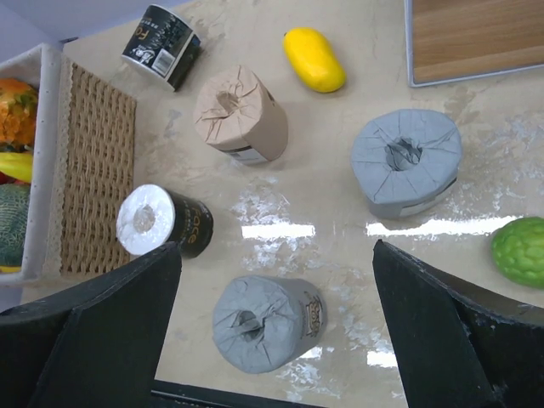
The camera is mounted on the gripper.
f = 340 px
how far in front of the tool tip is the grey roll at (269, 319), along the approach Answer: The fingertips would draw even with the grey roll at (269, 319) after a forward move of 5.3 cm.
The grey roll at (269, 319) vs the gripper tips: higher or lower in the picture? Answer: In the picture, the grey roll at (269, 319) appears lower than the gripper tips.
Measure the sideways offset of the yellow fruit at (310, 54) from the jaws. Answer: Measured sideways from the fingers, the position of the yellow fruit at (310, 54) is 4.6 cm right.
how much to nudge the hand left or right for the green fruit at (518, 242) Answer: The TCP must translate sideways to align with the green fruit at (518, 242), by 24.4 cm right.
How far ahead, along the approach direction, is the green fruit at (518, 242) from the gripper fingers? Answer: Only counting the approach direction, the green fruit at (518, 242) is forward of the fingertip plane by 10.6 cm.
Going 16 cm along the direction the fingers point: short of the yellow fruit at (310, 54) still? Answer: Yes
